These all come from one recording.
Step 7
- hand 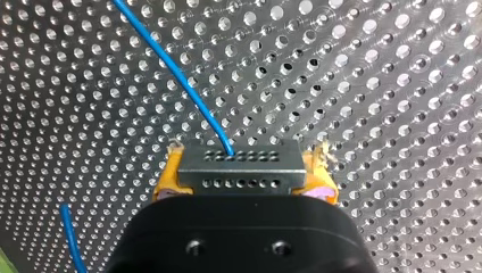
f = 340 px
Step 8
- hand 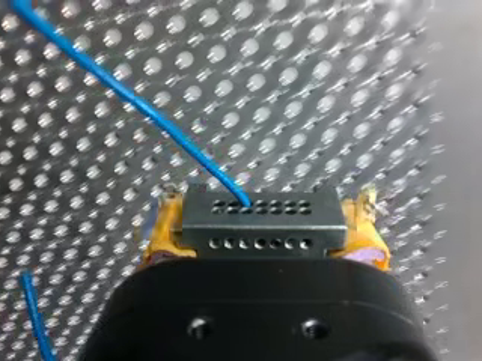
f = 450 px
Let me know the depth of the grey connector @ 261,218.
Approx. 4.5 in.
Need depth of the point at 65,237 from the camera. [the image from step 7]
Approx. 18.1 in.
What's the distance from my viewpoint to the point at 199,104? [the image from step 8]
Approx. 11.7 in.
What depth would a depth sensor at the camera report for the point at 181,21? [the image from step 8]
Approx. 10.9 in.
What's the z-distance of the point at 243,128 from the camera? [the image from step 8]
Approx. 12.1 in.
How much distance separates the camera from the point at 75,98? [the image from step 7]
Approx. 13.0 in.
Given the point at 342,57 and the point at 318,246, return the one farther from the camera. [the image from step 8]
The point at 342,57.
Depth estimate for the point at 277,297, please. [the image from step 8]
Approx. 3.1 in.
